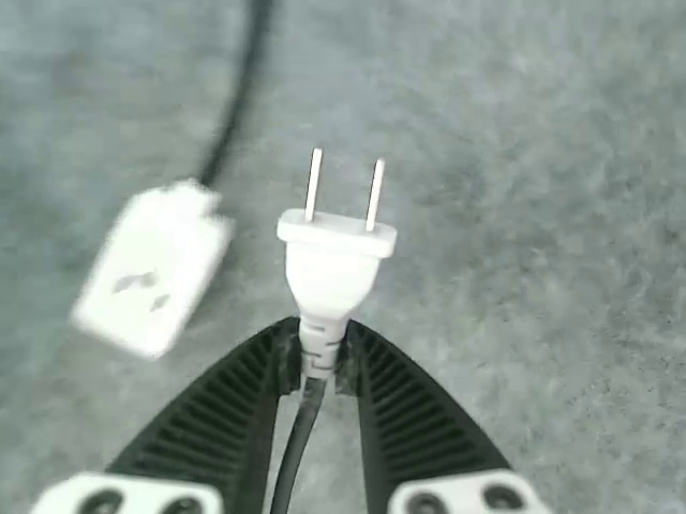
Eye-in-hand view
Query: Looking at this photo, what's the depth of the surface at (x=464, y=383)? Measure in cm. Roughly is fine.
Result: 18 centimeters
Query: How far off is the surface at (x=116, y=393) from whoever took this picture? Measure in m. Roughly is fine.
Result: 0.18 meters
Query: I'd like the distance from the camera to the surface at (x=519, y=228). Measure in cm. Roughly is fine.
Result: 17 centimeters
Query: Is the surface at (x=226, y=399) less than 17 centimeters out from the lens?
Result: Yes
